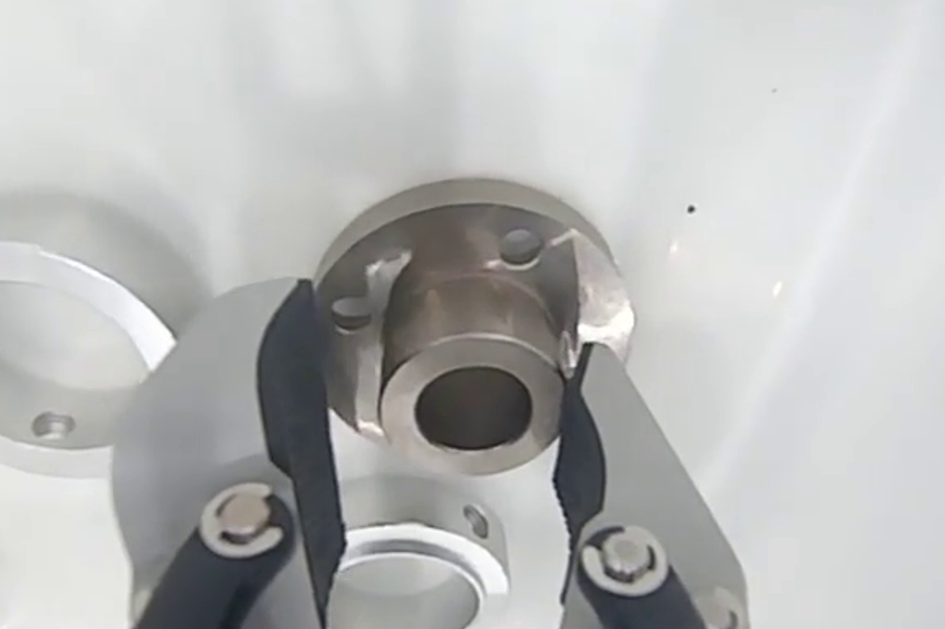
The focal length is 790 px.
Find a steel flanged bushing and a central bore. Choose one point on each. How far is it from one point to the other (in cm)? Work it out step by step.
Steel flanged bushing: at (464, 300), depth ≈ 12.0 cm
Central bore: at (472, 408), depth ≈ 12.8 cm
Gap in the image plane ≈ 1.7 cm
Depth gap = 12.8 − 12.0 = 0.8 cm
Straight-line distance = √(gap in the image plane² + depth gap²) = √(1.7² + 0.8²) = 1.9 cm
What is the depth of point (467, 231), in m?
0.122
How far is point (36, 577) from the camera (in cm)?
18.5
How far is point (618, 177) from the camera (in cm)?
12.4
